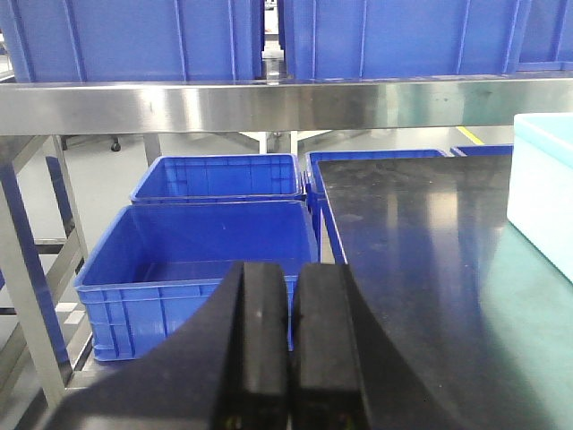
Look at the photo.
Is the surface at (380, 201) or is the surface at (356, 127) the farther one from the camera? surface at (356, 127)
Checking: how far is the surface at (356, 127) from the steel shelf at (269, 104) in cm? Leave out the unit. 11.8
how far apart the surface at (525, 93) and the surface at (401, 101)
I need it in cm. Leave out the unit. 15.6
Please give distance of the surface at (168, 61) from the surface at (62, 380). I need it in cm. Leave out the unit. 56.2
